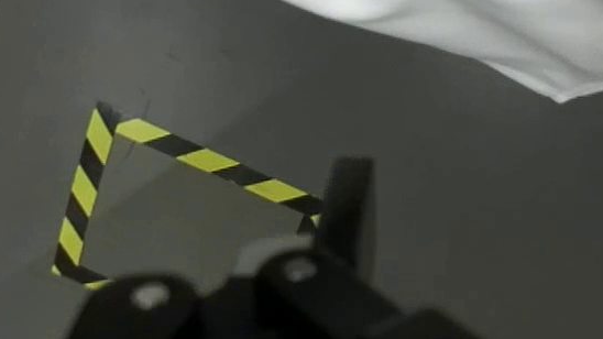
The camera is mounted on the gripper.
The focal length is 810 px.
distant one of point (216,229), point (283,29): point (216,229)
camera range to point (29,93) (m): 1.76
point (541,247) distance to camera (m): 1.58
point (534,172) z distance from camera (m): 1.50
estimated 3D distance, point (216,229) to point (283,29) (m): 0.51
